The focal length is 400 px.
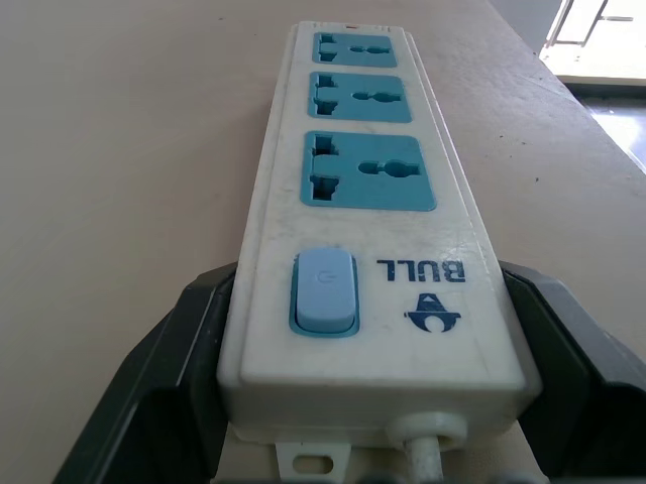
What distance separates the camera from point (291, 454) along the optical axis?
0.080 m

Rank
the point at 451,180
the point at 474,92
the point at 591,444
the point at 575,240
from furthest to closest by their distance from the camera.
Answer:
the point at 474,92, the point at 575,240, the point at 451,180, the point at 591,444

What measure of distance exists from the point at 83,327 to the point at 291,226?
65 mm

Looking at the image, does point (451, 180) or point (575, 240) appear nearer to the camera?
point (451, 180)

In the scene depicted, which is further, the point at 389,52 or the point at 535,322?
the point at 389,52

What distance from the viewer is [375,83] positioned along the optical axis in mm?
142

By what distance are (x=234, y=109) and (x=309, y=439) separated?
0.498ft

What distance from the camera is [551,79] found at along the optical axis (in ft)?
0.731

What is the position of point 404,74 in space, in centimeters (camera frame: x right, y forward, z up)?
(3.1, 15.0, 6.5)

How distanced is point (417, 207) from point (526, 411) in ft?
0.159

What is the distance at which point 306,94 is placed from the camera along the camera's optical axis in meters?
0.134

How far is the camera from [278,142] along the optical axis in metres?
0.113

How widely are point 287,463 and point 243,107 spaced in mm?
154

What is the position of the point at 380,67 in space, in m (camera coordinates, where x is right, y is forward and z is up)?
(0.023, 0.153, 0.069)

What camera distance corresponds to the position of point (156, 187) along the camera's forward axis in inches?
5.69

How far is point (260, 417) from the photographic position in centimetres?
7.2

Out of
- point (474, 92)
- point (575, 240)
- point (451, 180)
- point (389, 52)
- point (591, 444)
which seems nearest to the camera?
point (591, 444)

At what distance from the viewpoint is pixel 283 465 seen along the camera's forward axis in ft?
0.270

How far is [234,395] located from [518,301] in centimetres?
5.6

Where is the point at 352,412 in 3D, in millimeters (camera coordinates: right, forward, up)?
(5, 68, -29)

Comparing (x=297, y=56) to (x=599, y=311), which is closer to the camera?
(x=599, y=311)

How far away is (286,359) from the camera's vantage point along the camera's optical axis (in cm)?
6.7

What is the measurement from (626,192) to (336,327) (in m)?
0.153
